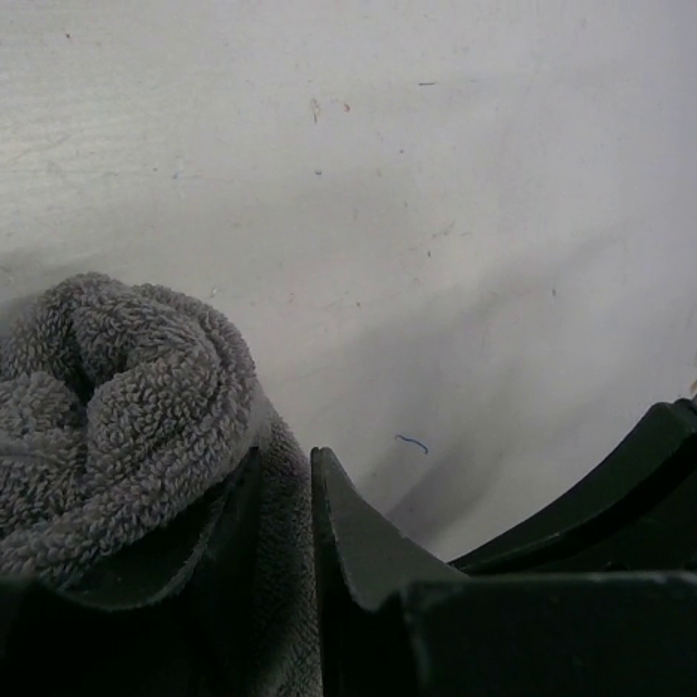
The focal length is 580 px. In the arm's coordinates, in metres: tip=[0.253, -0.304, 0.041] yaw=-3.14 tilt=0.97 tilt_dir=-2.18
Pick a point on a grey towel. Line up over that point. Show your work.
Grey towel: pixel (26, 453)
Where the gripper would land: (211, 433)
Error right in the image ≈ -0.060 m
Error up in the image ≈ 0.011 m, ignoring height (the point only appears below the landing spot because of the viewpoint)
Image right, in the arm's axes = (cos(yaw), sin(yaw)) = (cos(-3.14), sin(-3.14)) = (-1.000, -0.002)
Image up, in the arm's axes = (-sin(yaw), cos(yaw)) = (0.002, -1.000)
Move = error right · image right + error up · image up = -0.060 · (-1.000, -0.002) + 0.011 · (0.002, -1.000) = (0.060, -0.011) m
New position = tip + move = (0.253, -0.304) + (0.060, -0.011) = (0.313, -0.315) m
Length of the move = √(0.060² + (-0.011)²) = 0.061 m
Lined up to begin with (within 0.02 m)? 0.061 ≥ 0.02, so no
